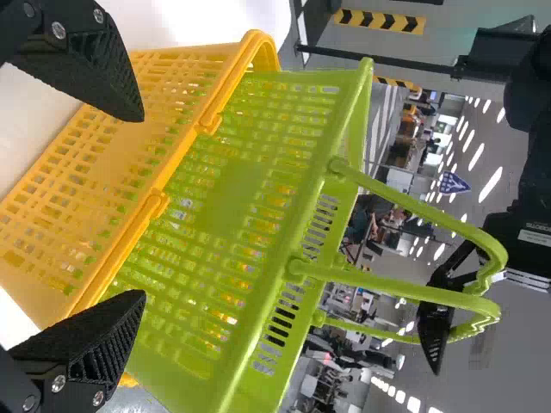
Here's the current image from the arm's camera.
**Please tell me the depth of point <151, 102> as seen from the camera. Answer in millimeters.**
Approximately 348 millimeters.

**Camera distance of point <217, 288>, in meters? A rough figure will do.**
I'd estimate 0.27 meters.

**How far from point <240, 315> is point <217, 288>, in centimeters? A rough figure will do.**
The distance is about 3 centimeters.

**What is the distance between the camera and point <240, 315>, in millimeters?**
The camera is 249 millimeters from point <240, 315>.

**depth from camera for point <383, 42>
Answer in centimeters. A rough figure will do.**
I'd estimate 306 centimeters.

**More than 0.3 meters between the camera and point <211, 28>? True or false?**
true

